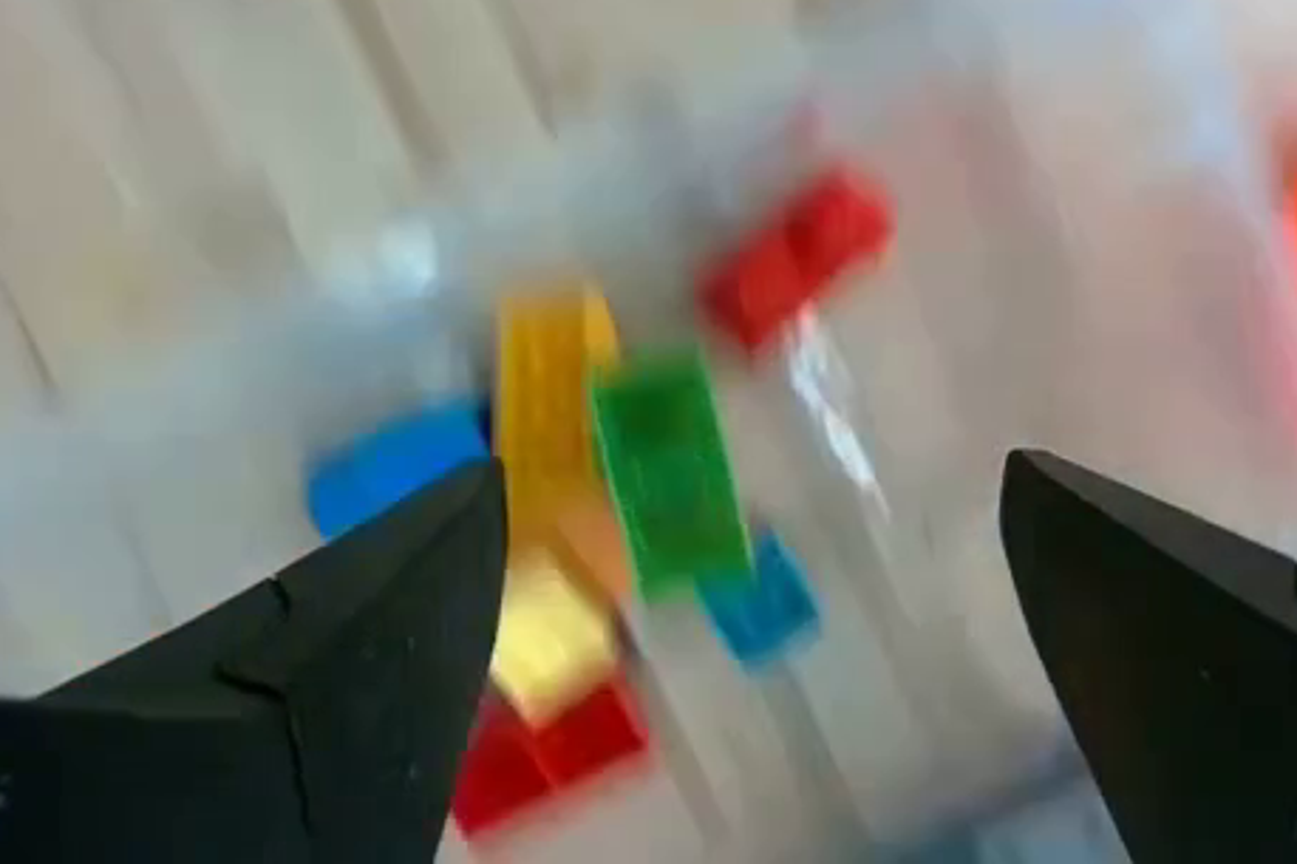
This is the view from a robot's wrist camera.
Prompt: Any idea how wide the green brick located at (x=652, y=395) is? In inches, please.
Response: ~1.3 in

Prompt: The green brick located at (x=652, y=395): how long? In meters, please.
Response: ~0.060 m

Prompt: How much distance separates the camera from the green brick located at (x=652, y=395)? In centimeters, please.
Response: ~24.5 cm

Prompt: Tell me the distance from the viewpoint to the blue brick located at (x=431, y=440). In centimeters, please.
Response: ~27.0 cm

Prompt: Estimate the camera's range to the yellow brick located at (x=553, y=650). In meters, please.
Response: ~0.271 m

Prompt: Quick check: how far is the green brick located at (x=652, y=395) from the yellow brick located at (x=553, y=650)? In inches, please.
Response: ~3.4 in

